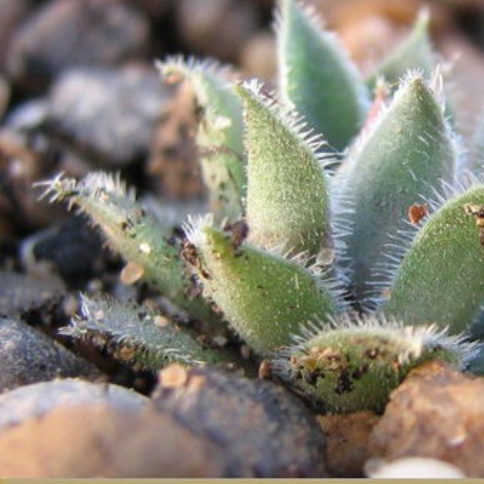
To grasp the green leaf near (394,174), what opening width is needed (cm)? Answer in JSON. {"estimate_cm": 0.6}
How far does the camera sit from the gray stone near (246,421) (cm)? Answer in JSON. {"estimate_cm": 6.3}
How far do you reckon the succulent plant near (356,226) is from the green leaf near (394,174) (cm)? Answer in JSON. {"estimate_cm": 0.4}
